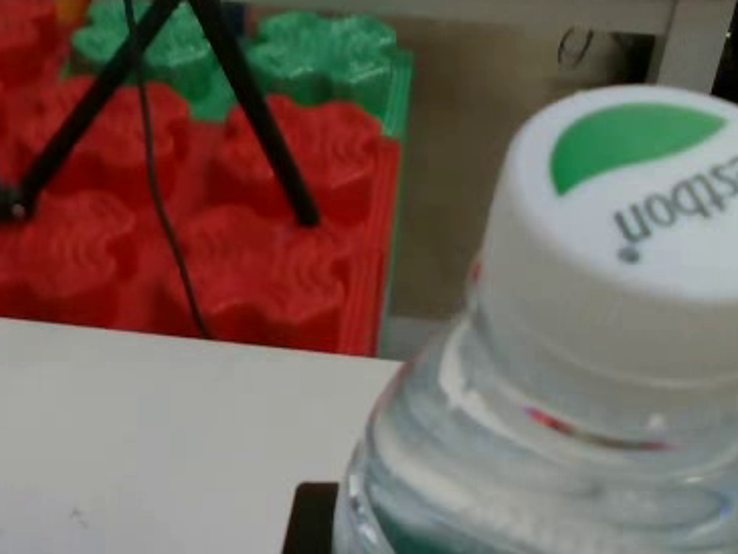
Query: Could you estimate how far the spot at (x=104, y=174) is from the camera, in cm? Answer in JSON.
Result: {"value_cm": 88}
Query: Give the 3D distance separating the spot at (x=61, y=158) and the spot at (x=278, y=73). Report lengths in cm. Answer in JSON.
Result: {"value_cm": 26}
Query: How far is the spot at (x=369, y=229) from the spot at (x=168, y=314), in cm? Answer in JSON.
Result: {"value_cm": 18}
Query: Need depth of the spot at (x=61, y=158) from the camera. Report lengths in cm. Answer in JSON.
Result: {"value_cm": 78}
